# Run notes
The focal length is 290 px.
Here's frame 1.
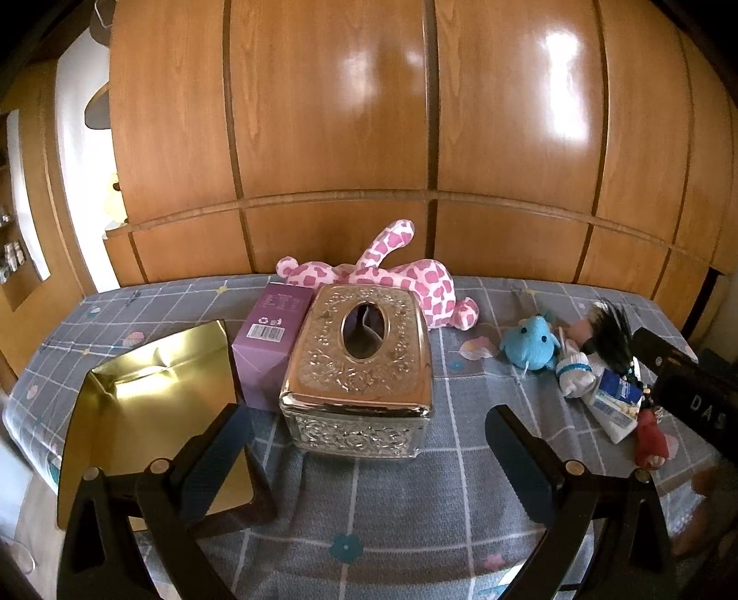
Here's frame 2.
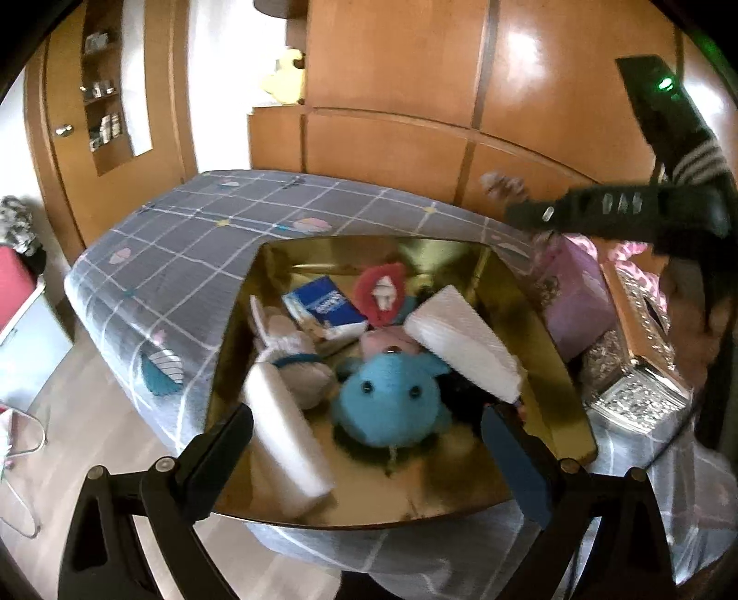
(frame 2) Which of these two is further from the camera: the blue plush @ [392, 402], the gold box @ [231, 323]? gold box
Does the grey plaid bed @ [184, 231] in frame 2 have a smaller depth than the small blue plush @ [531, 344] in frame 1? no
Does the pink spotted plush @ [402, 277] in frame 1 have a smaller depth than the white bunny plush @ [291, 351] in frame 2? no
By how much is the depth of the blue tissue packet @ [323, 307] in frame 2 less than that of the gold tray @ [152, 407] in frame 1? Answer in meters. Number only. 0.04
